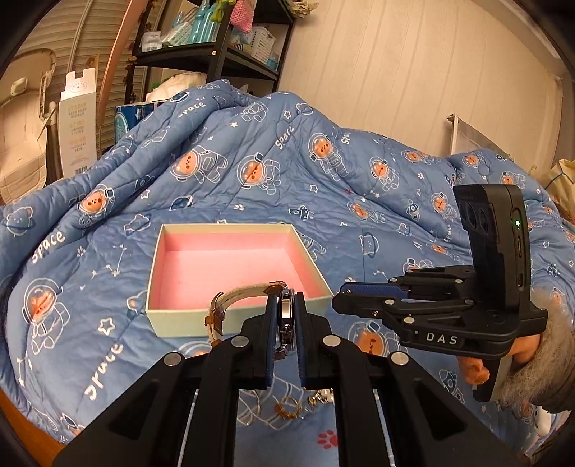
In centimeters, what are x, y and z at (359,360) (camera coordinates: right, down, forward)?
(2.6, 4.2, 6.7)

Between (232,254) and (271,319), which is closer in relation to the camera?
(271,319)

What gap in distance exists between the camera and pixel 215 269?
0.993ft

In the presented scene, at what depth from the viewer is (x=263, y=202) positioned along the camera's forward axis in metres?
0.477

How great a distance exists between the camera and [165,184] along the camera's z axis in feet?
1.221

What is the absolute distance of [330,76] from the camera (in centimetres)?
109.0

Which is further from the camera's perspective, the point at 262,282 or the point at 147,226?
the point at 147,226

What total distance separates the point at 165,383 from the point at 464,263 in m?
0.699

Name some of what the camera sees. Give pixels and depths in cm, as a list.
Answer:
- watch (286, 316): 11.0 cm

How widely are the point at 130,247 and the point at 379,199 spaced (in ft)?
2.013

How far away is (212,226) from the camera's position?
308 millimetres

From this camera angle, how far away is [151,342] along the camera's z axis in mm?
184

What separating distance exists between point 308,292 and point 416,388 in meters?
0.246

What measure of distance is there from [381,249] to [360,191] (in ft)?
0.758

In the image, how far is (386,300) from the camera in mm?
150

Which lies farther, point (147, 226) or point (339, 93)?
point (339, 93)

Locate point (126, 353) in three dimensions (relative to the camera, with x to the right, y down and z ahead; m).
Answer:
(-0.165, 0.115, 0.161)

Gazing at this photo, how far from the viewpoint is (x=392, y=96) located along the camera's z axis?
3.463 feet
